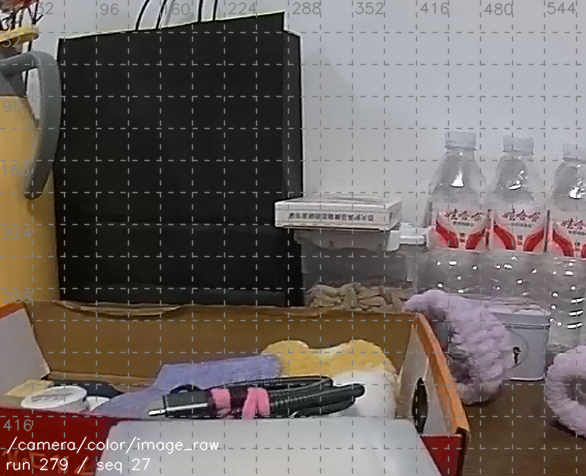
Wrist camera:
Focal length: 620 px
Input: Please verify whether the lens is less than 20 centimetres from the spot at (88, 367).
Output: nope
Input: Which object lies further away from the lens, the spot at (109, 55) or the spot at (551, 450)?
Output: the spot at (109, 55)
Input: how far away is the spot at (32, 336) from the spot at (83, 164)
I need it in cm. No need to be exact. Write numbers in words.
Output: twenty centimetres
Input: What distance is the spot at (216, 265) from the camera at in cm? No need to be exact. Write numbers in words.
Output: fifty-nine centimetres
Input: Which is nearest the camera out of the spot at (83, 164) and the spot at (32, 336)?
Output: the spot at (32, 336)
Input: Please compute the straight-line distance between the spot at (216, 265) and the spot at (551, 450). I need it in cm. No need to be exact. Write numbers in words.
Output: thirty-five centimetres
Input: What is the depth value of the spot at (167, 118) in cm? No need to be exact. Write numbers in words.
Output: fifty-nine centimetres
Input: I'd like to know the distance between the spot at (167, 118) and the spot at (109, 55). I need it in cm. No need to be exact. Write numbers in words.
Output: ten centimetres
